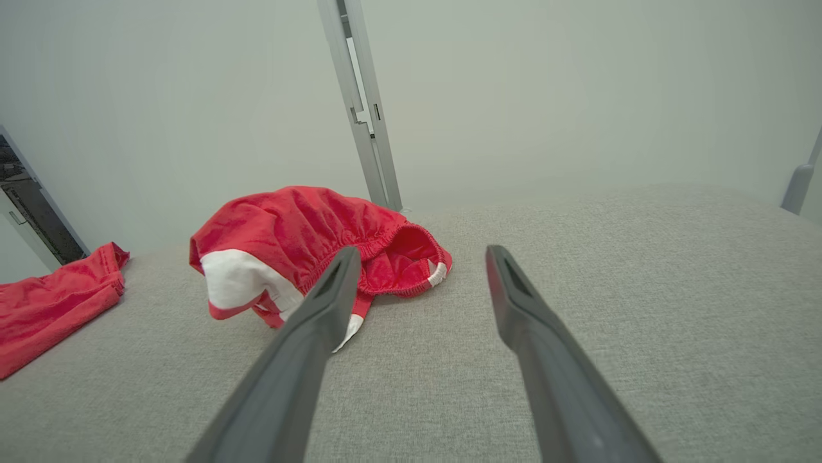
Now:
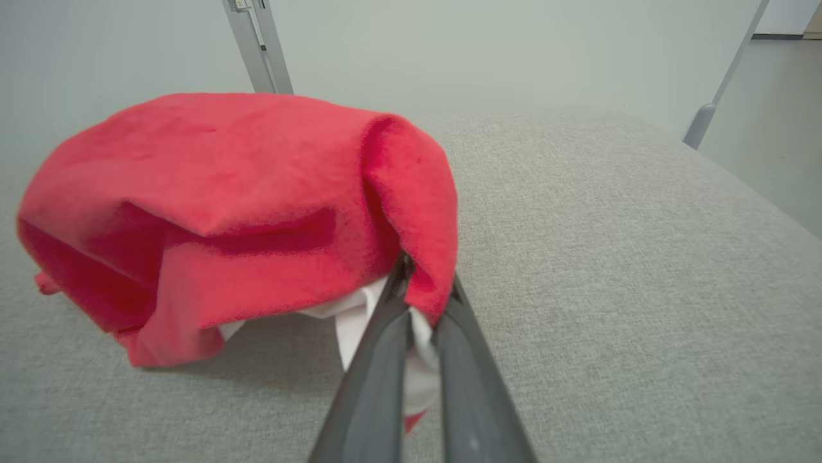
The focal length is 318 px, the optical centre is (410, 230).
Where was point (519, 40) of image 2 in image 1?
[597, 124]
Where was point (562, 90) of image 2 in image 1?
[644, 163]
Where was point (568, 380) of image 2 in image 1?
[732, 433]
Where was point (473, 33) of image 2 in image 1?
[553, 122]
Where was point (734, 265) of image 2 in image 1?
out of view
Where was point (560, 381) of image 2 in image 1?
[725, 434]
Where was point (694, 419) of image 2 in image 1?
out of view
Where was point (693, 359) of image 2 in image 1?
out of view
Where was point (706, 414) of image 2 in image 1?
out of view
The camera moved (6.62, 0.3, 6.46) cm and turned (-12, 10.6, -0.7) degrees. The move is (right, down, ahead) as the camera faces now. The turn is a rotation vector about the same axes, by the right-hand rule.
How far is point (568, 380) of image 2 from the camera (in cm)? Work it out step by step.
Match in image 1: (732, 433)
Lens distortion: too large to triangulate
Depth ~ 14.9 cm
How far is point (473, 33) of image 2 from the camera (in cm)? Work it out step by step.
Match in image 1: (553, 122)
Lens distortion: small
Corrected for the turn = (553, 122) rotated by (12, -10.6, 0.7) degrees = (499, 53)
Disparity in x = 499 - 473 = 26 px
Pixels from centre = 499 - 410 = 89 px
Depth = (focal length * move right - pixels from centre * move ahead) / disparity = (318 * 6.62 - 89 * 6.46) / 26 = (2105.16 - 574.94) / 26 = 1530.22 / 26 = 58.9 cm
